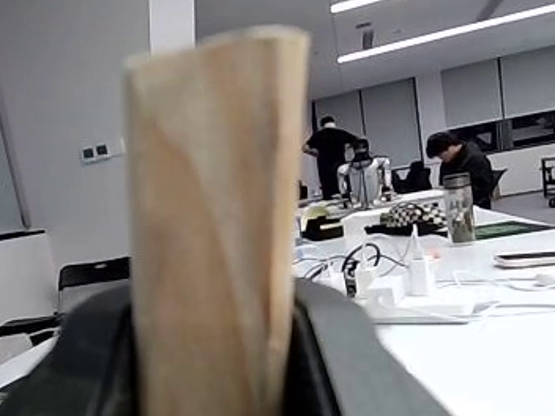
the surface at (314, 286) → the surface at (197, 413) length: 2.9 centimetres
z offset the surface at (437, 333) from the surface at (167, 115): 51.9 centimetres
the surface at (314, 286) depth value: 8.2 centimetres
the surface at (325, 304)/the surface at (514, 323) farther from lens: the surface at (514, 323)
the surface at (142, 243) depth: 6.7 centimetres
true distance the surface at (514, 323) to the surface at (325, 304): 59.0 centimetres
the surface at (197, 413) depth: 6.8 centimetres
